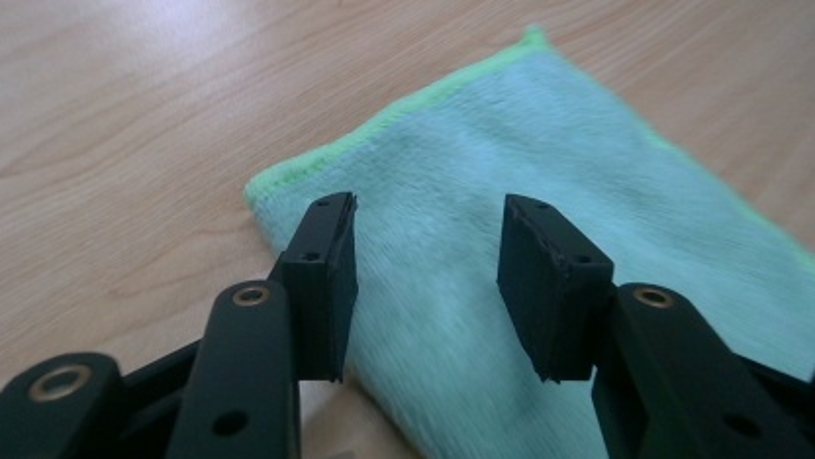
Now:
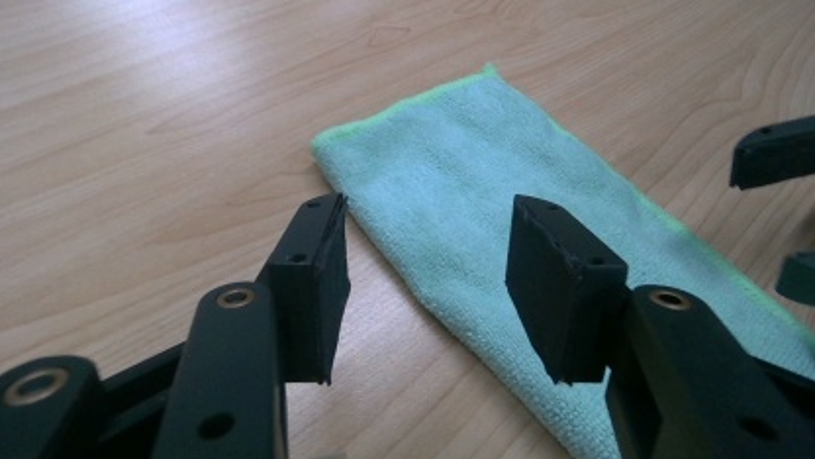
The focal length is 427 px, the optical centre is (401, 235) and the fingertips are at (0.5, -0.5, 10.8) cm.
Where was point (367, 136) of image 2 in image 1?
[336, 173]
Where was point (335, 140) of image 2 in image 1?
[283, 185]
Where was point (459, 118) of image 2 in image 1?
[488, 127]
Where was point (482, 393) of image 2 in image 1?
out of view
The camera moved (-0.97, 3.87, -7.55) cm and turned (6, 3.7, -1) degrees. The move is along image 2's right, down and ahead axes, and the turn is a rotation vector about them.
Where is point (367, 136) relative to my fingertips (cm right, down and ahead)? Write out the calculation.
Match in image 1: (336, 173)
Lens distortion: small
Without the rotation = (336, 173) rotated by (-6, -3.7, 1) degrees = (309, 216)
Parallax in y = 216 - 136 = 80 px
Pixels from centre = 216 - 235 = -19 px
Depth = (focal length · move down - pixels from centre · move ahead) / parallax = (427 · 3.87 - (-19) · (-7.55)) / 80 = (1652.49 - 143.45) / 80 = 1509.04 / 80 = 18.9 cm
Right of the camera = (x - centre x) · depth / focal length = (367 - 401) · 18.9 / 427 = -1.5 cm
Down from the camera = (y - centre y) · depth / focal length = (136 - 235) · 18.9 / 427 = -4.4 cm
Offset = (right, down, depth) - fingertips = (-1.5, -4.4, 18.9) - (0.5, -0.5, 10.8) = (-2.0, -3.9, 8.1) cm
Between the fingers? no
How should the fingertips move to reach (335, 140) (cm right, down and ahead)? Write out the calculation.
Match in image 1: (283, 185)
Lens distortion: small
Without the rotation = (283, 185) rotated by (-6, -3.7, 1) degrees = (254, 227)
Parallax in y = 227 - 140 = 87 px
Pixels from centre = 227 - 235 = -8 px
Depth = (focal length · move down - pixels from centre · move ahead) / parallax = (427 · 3.87 - (-8) · (-7.55)) / 87 = (1652.49 - 60.4) / 87 = 1592.09 / 87 = 18.3 cm
Right of the camera = (x - centre x) · depth / focal length = (335 - 401) · 18.3 / 427 = -2.8 cm
Down from the camera = (y - centre y) · depth / focal length = (140 - 235) · 18.3 / 427 = -4.1 cm
Offset = (right, down, depth) - fingertips = (-2.8, -4.1, 18.3) - (0.5, -0.5, 10.8) = (-3.3, -3.6, 7.5) cm
Between the fingers? no
